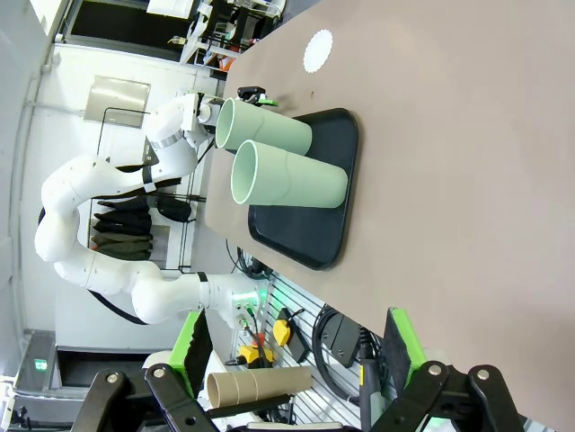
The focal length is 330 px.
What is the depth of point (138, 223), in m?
3.697
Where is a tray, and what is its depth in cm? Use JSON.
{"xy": [306, 234], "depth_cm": 56.8}
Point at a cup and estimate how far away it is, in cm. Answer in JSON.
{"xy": [270, 175], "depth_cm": 40.5}
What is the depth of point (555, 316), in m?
0.215
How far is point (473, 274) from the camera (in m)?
0.300
